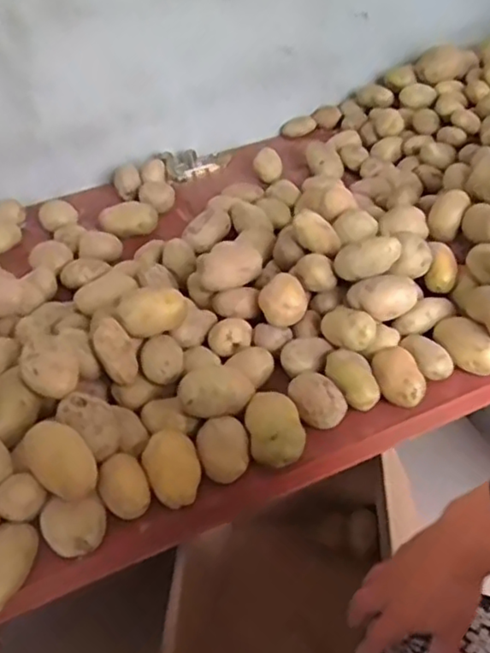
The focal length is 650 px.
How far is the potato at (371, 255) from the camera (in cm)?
83.4
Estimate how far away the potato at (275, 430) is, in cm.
74.2
